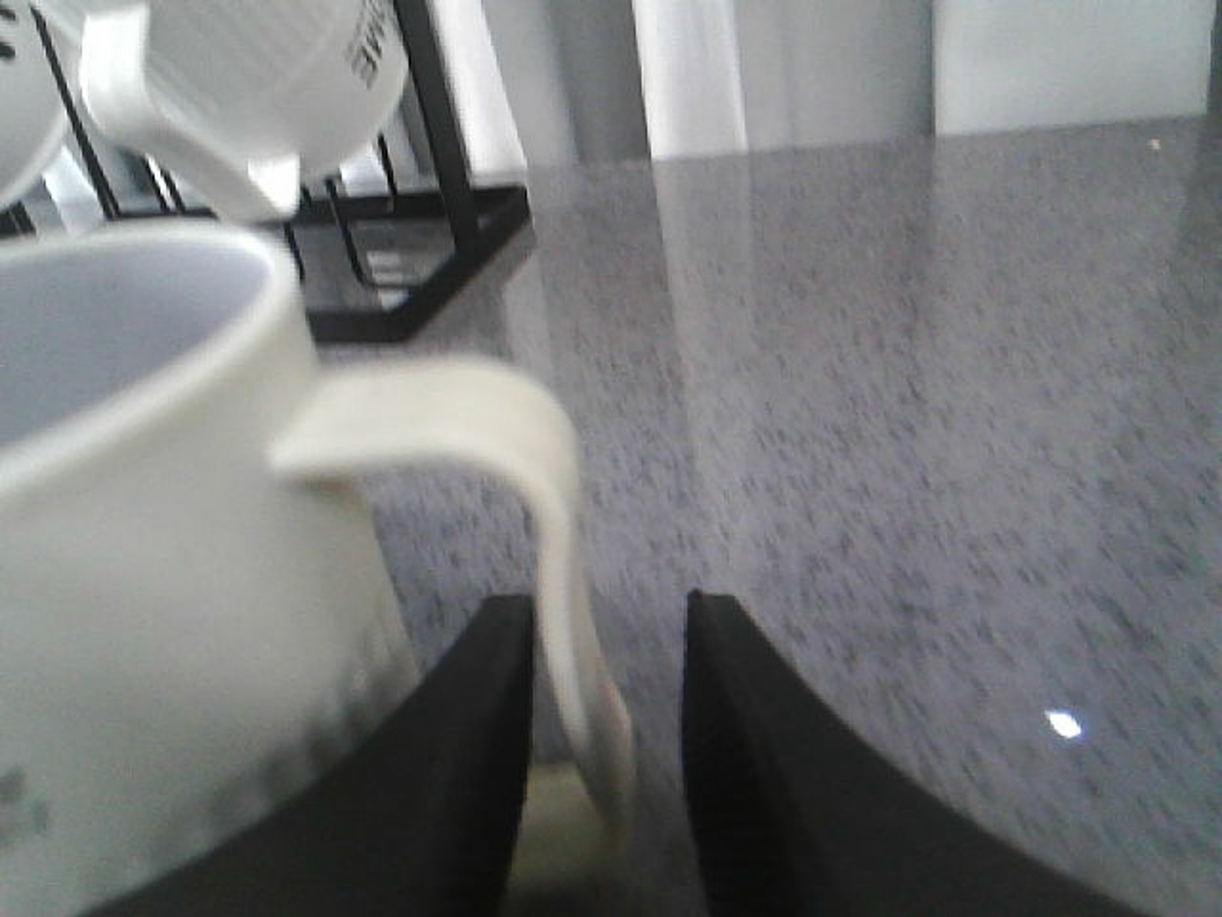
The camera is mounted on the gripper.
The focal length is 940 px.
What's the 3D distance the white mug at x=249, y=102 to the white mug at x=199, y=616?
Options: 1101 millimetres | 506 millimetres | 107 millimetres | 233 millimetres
233 millimetres
